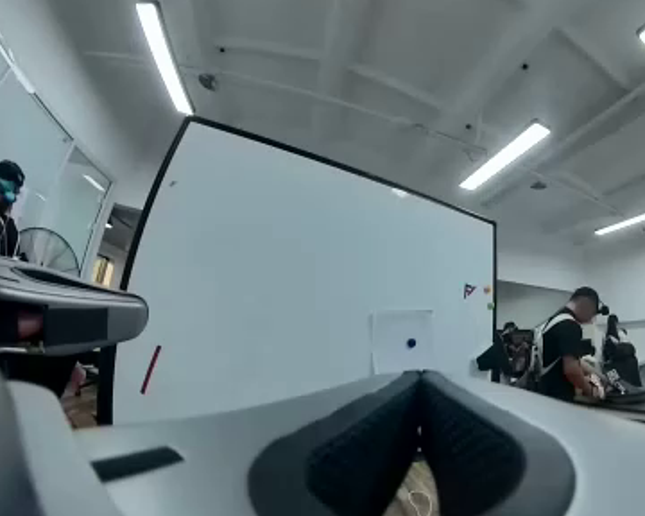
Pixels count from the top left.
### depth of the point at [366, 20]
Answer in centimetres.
Approximately 208.6 centimetres.

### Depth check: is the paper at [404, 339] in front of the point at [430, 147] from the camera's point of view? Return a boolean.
True

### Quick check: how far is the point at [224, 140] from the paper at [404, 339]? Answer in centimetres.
Approximately 82.5 centimetres.

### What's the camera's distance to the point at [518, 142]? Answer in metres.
Approximately 1.786 metres.

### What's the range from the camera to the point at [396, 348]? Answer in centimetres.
Approximately 81.6 centimetres.

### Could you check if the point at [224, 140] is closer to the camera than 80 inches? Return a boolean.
True

